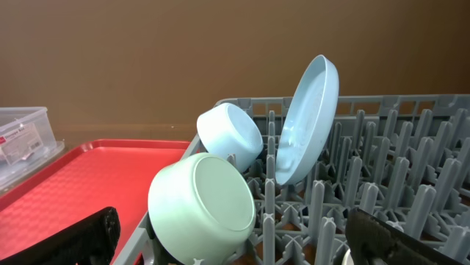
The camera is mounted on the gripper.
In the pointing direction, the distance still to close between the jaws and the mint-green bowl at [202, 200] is 94 mm.
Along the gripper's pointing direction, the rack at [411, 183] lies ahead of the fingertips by 218 mm.
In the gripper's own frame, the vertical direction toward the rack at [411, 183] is down.
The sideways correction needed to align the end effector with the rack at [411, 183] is 265 mm to the right.
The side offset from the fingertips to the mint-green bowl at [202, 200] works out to 27 mm to the left.
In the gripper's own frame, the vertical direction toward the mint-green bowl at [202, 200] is down.
